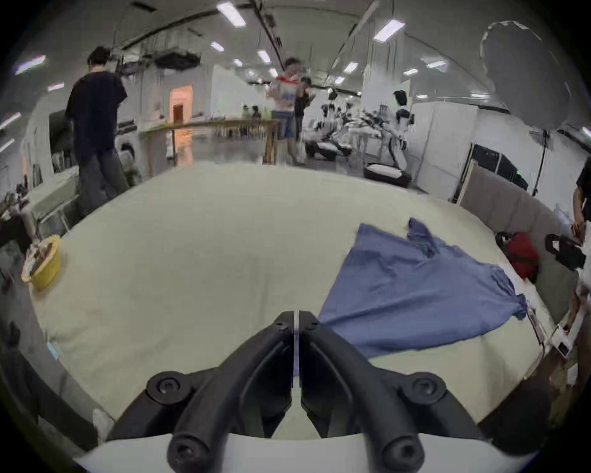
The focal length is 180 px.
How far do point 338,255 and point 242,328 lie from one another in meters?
0.250

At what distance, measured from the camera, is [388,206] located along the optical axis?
2.255 feet

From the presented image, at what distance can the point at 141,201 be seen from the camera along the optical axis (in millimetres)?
522

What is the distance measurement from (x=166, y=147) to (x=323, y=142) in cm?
300.0

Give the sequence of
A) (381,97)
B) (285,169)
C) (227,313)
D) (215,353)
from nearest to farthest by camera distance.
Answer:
(215,353) < (227,313) < (285,169) < (381,97)

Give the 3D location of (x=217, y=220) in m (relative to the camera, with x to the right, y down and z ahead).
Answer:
(-0.212, -0.044, 0.459)

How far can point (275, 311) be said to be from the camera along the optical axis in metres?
0.255

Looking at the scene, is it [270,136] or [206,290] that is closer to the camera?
[206,290]

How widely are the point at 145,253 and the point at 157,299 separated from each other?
15.0 cm

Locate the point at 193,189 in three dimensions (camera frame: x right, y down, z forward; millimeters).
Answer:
(-408, -185, 631)

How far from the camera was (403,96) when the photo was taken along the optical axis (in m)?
1.692

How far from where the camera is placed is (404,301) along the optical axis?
0.917 feet

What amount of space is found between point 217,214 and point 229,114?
1.715m

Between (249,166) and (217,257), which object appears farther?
(249,166)

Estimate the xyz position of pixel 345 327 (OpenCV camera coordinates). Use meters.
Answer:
(0.074, 0.135, 0.239)

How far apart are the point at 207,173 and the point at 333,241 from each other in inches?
29.69

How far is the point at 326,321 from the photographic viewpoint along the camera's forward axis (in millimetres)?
246

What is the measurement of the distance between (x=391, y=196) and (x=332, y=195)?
0.350 metres

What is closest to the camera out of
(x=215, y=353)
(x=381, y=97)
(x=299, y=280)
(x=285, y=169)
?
(x=215, y=353)

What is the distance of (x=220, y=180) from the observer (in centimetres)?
73.2

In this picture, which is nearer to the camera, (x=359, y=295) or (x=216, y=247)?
(x=359, y=295)

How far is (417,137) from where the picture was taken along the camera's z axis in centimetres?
271.7

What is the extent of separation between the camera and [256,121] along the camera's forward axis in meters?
1.476
